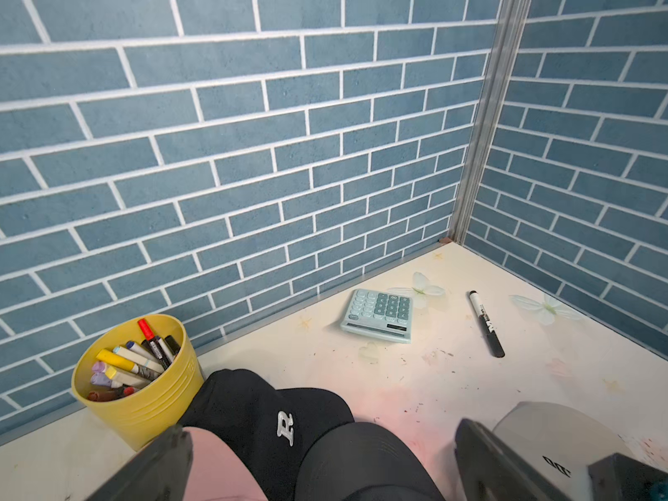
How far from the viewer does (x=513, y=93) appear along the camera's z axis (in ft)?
1.97

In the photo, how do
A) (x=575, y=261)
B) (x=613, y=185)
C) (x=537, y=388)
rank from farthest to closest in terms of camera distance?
(x=575, y=261) → (x=613, y=185) → (x=537, y=388)

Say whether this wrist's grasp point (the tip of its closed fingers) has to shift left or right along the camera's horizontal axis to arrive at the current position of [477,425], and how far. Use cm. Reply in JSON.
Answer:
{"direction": "right", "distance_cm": 4.6}

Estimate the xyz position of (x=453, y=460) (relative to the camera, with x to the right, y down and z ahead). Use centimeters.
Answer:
(15.2, 25.2, 35.0)

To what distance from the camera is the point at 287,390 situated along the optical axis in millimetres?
415

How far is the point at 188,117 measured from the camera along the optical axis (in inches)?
13.96

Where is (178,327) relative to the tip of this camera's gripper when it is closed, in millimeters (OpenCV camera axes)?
(-196, 37, 254)

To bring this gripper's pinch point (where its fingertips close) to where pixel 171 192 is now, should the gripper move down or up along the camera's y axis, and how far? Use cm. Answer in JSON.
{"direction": "up", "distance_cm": 12.9}

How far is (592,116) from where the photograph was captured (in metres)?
0.51

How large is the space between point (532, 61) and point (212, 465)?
0.78 meters

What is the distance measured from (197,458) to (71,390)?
324mm

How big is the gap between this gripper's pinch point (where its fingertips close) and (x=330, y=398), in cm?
34.4

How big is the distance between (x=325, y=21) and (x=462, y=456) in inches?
18.80

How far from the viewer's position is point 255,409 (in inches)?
12.30

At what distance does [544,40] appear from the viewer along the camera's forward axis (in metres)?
0.54

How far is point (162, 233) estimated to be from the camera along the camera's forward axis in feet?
1.29

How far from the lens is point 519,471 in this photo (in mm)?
65

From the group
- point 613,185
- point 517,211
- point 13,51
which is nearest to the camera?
point 13,51

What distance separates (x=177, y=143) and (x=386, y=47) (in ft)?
1.15

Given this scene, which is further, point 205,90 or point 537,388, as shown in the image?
point 537,388

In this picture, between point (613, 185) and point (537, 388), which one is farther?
point (613, 185)

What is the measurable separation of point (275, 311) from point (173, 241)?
0.25 metres

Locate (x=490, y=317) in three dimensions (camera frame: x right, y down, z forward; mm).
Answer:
(297, 122, 542)

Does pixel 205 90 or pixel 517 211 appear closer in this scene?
pixel 205 90

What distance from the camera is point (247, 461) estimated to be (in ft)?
0.88

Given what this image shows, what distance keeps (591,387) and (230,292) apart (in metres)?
0.60

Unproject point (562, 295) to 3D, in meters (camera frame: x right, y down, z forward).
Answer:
(0.491, 0.093, 0.621)
